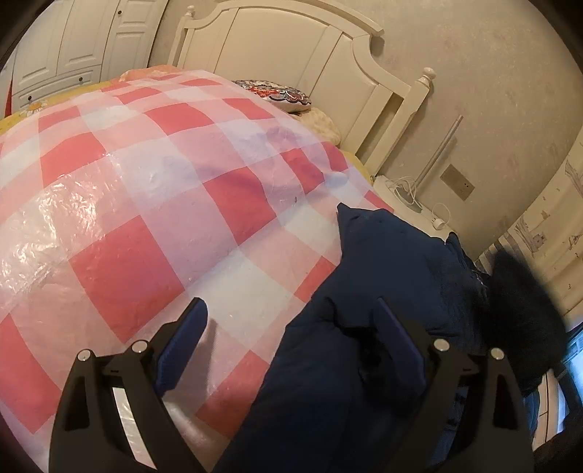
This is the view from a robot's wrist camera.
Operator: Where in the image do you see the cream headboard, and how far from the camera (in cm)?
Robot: (320, 65), 79.0cm
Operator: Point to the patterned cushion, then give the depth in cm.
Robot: (280, 95), 66.6cm
